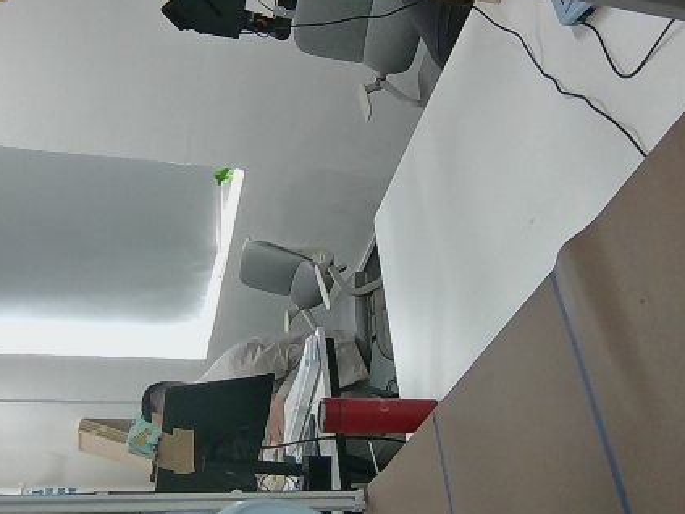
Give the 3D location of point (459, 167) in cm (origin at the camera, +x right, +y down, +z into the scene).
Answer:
(22.1, -16.9, 139.9)

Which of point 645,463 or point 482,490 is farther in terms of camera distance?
point 482,490

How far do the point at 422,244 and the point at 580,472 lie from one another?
812 mm

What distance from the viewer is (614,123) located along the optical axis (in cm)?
93.7

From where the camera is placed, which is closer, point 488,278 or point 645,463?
point 645,463

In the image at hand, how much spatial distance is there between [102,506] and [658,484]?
3.311 ft

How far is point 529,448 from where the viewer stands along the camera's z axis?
0.894 m

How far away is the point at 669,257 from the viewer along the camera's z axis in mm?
676

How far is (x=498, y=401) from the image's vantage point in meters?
0.978

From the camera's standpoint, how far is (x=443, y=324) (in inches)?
55.79

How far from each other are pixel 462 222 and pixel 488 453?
19.45 inches

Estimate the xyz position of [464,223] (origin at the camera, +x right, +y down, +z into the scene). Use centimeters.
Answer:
(22.3, -6.1, 135.8)

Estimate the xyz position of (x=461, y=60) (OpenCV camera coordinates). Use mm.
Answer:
(228, -377, 1420)

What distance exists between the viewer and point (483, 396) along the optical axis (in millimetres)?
1019

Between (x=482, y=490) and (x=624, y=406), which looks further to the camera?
(x=482, y=490)

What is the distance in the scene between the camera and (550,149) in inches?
42.78

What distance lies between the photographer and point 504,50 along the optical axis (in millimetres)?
1243

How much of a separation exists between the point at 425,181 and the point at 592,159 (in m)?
0.601

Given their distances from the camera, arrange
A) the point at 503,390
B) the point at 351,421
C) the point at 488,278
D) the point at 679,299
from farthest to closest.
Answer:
the point at 351,421, the point at 488,278, the point at 503,390, the point at 679,299

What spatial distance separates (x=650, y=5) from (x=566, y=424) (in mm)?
468

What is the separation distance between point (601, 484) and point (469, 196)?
2.228 feet

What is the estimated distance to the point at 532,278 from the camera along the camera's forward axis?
1116mm

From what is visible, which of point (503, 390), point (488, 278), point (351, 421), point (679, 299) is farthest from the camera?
point (351, 421)
